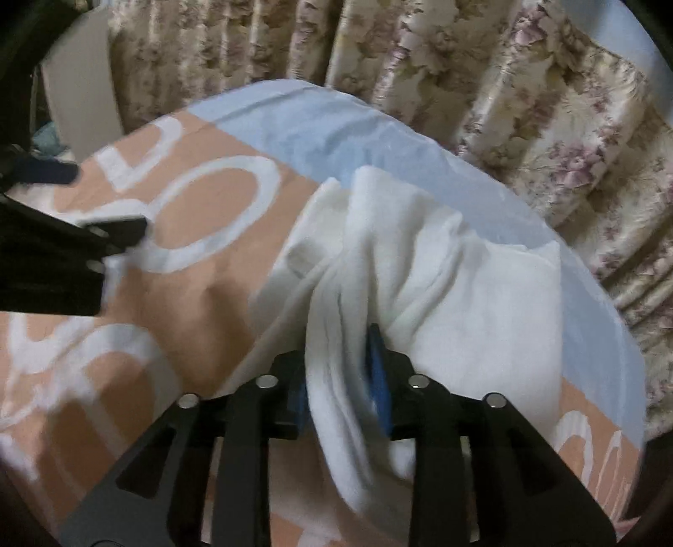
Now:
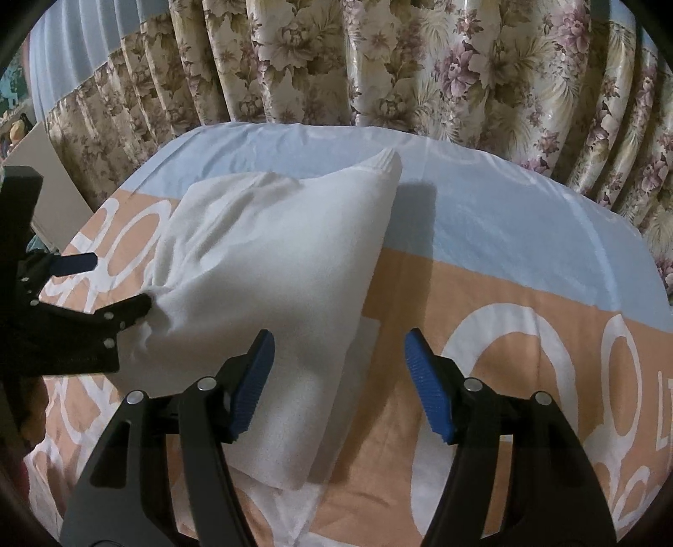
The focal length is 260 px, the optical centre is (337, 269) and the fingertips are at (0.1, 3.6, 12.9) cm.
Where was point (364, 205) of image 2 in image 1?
[562, 314]
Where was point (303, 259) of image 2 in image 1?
[541, 365]
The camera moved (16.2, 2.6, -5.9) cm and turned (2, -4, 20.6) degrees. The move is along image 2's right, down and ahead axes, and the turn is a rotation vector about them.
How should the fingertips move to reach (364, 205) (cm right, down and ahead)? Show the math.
Same point in image 1: (562, 314)
Lens distortion: too large to triangulate
Depth by eye ≈ 19.5 cm
Right of the camera = (x − centre x) × depth / focal length = (364 − 337) × 19.5 / 260 = 2.0 cm
Down from the camera = (y − centre y) × depth / focal length = (205 − 269) × 19.5 / 260 = -4.8 cm
Offset = (right, down, depth) − fingertips = (2.0, -4.8, 19.5) − (0.1, 3.6, 12.9) = (1.9, -8.4, 6.6) cm
Between the fingers? no
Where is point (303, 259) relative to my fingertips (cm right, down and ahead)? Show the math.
Same point in image 1: (541, 365)
Lens distortion: too large to triangulate
Depth by eye ≈ 16.7 cm
Right of the camera = (x − centre x) × depth / focal length = (303 − 337) × 16.7 / 260 = -2.2 cm
Down from the camera = (y − centre y) × depth / focal length = (259 − 269) × 16.7 / 260 = -0.6 cm
Offset = (right, down, depth) − fingertips = (-2.2, -0.6, 16.7) − (0.1, 3.6, 12.9) = (-2.3, -4.2, 3.8) cm
Between the fingers? no
